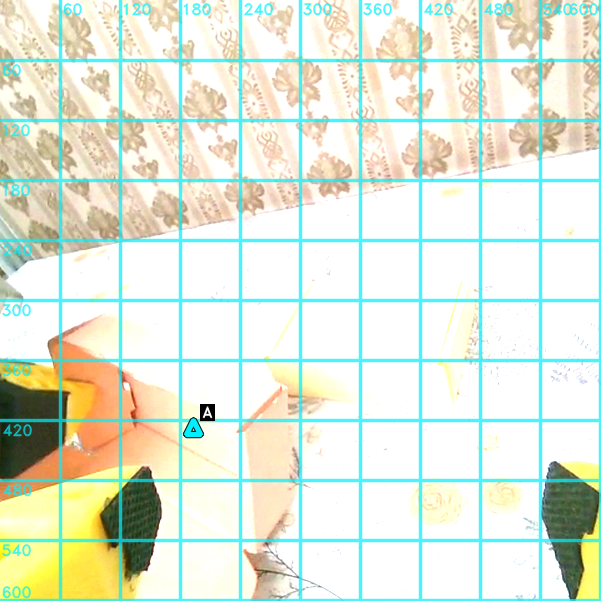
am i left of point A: no
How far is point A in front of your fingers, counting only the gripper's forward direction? 19.0 cm
